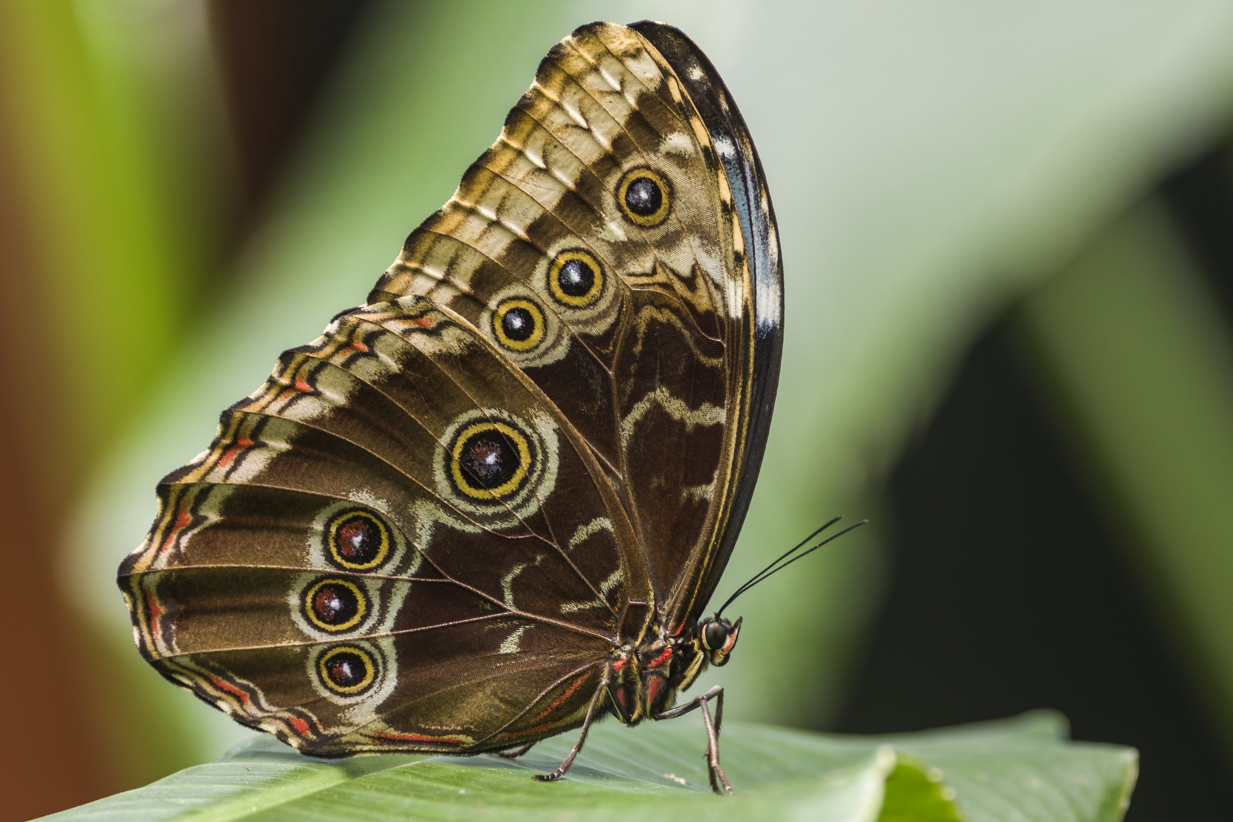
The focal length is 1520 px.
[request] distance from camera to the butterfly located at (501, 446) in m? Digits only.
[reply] 0.162
